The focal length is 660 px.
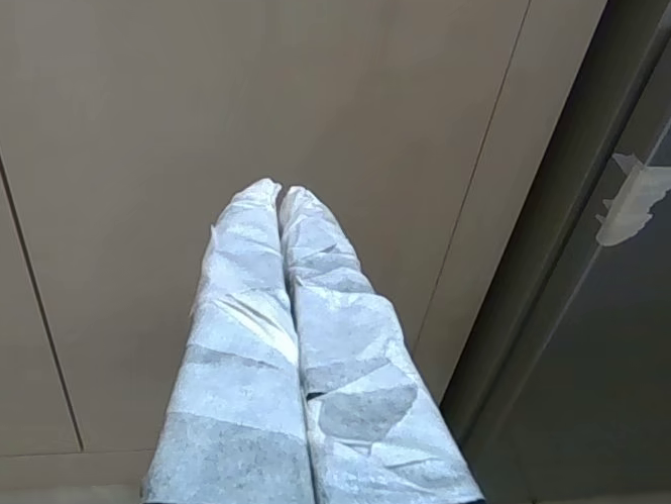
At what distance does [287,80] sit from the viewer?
0.560 meters

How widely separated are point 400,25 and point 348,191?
174 mm

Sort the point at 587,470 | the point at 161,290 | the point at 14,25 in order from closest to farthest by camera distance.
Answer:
the point at 14,25 < the point at 161,290 < the point at 587,470

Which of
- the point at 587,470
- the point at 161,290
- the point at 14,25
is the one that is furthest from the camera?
the point at 587,470

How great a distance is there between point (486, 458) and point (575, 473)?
0.566 feet

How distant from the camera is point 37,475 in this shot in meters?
0.947

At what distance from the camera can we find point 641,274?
2.311 ft

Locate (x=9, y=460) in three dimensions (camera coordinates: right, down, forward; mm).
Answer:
(-478, 308, 902)

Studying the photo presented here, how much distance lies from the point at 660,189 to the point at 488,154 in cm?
14.6

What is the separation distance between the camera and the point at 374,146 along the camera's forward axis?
632mm

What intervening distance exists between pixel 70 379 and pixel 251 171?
39.1cm

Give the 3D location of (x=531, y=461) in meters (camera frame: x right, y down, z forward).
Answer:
(0.267, 0.292, 0.981)

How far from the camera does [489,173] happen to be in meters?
0.687

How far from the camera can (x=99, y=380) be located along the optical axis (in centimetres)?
80.7

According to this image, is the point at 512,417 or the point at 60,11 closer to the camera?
the point at 60,11

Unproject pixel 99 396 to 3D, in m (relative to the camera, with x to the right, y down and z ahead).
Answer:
(-0.312, 0.192, 0.833)

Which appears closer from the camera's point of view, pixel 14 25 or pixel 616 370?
pixel 14 25

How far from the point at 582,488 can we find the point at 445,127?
0.709 metres

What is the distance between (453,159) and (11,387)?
0.598 m

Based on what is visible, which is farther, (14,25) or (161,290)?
(161,290)

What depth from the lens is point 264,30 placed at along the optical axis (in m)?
0.522

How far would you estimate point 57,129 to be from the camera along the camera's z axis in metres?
0.540

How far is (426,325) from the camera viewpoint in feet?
2.786
